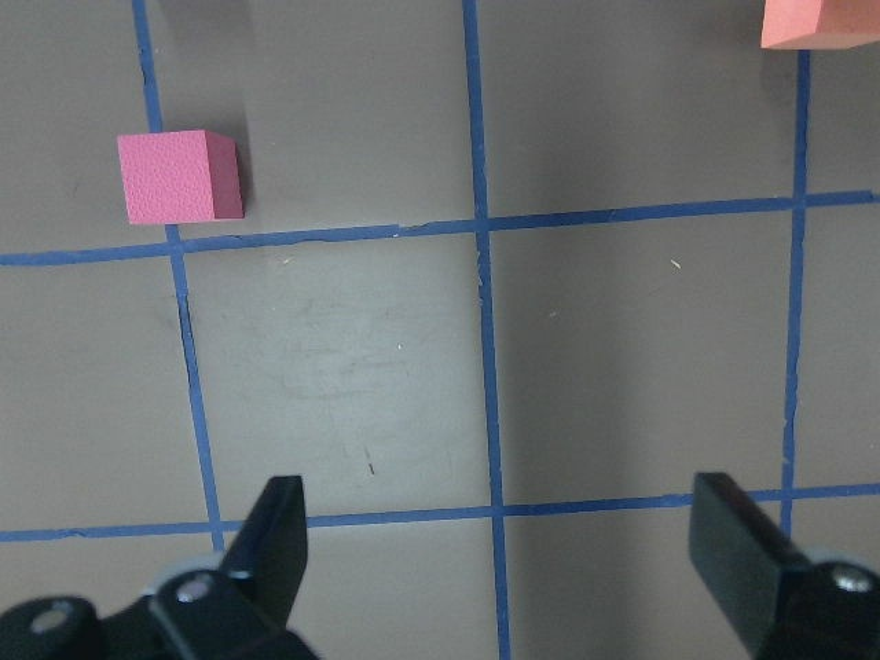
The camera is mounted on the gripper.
In a left-right flipped copy of this picture, which side would the orange block at (795, 24) be on relative to the pinkish-red block at (179, 175), right or left?
[A] right [B] left
B
If this photo were mirrored horizontally, would the orange block at (795, 24) appear to the left or right of the pinkish-red block at (179, 175)?
[A] left [B] right
A
If a gradient fades the image to black at its bottom edge, which of the pinkish-red block at (179, 175) or the orange block at (795, 24) would be dimmed more?
[A] the orange block [B] the pinkish-red block
B
